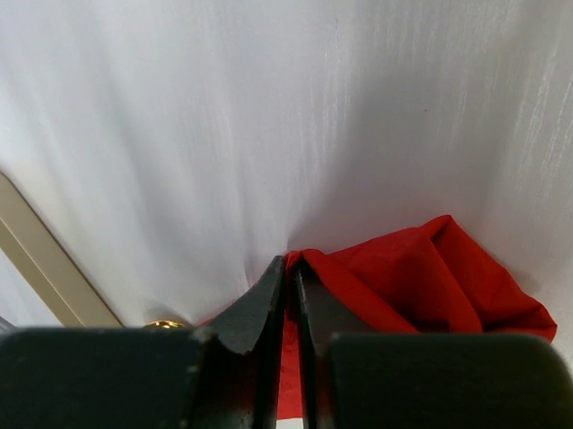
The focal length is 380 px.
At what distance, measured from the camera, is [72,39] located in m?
0.167

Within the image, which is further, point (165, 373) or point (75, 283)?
point (75, 283)

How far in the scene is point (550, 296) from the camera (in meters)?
0.105

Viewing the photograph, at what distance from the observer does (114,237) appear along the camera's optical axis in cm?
23.1

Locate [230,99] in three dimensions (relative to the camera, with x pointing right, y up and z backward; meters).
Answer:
(-0.020, 0.041, -0.135)

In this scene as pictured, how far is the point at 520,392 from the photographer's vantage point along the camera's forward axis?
30 millimetres

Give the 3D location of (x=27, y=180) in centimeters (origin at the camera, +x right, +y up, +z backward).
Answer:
(-17.7, 2.3, -26.2)

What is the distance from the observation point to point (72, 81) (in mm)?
182

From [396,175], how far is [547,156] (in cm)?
3.9

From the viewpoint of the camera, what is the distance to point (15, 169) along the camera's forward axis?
0.868 feet

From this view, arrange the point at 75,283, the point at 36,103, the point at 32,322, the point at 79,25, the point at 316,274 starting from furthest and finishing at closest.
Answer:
the point at 32,322 > the point at 75,283 > the point at 36,103 > the point at 79,25 > the point at 316,274

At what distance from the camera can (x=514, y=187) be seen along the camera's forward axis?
97 millimetres

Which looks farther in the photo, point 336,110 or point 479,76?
point 336,110

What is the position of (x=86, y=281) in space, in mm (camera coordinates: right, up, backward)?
(-150, -50, -286)

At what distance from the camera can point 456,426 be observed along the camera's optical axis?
0.029 meters

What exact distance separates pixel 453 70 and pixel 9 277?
1.535ft

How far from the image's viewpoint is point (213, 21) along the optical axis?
12.4 cm

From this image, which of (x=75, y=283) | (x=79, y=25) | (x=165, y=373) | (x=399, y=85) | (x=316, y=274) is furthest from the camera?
(x=75, y=283)

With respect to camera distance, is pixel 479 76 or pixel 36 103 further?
pixel 36 103

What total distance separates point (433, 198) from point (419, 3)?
0.169 ft

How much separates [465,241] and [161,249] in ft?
0.512

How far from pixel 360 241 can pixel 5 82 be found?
0.220 m

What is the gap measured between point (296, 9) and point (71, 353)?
0.105 meters
